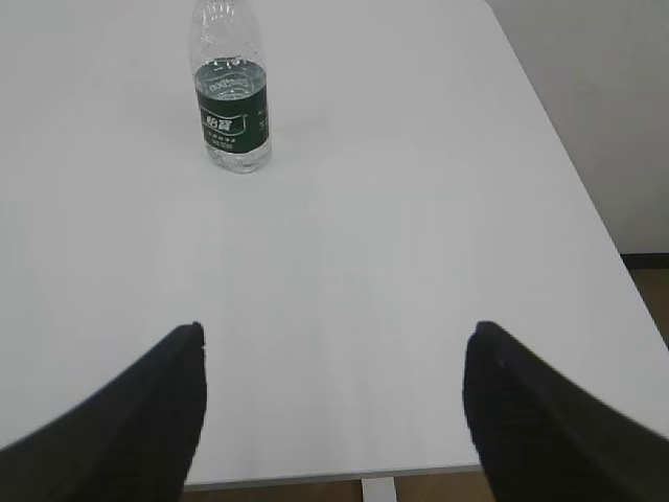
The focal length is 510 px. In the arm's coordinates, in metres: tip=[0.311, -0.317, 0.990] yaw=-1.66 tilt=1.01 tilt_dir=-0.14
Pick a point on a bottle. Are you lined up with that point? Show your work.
Bottle: at (232, 88)
Going straight down, the gripper lands at: (292, 482)
Error right in the picture ≈ -0.058 m
Error up in the picture ≈ 0.273 m
Picture right, in the arm's axes = (cos(yaw), sin(yaw)) = (cos(-1.66), sin(-1.66)) = (-0.089, -0.996)
Picture up, in the arm's axes = (-sin(yaw), cos(yaw)) = (0.996, -0.089)
Move = error right × picture right + error up × picture up = -0.058 × (-0.089, -0.996) + 0.273 × (0.996, -0.089) = (0.277, 0.033) m
Goal = tip + move = (0.311, -0.317) + (0.277, 0.033) = (0.588, -0.284) m
Length of the move = √(0.277² + 0.033²) = 0.279 m
Lined up (within 0.02 m)? 0.279 ≥ 0.02, so no
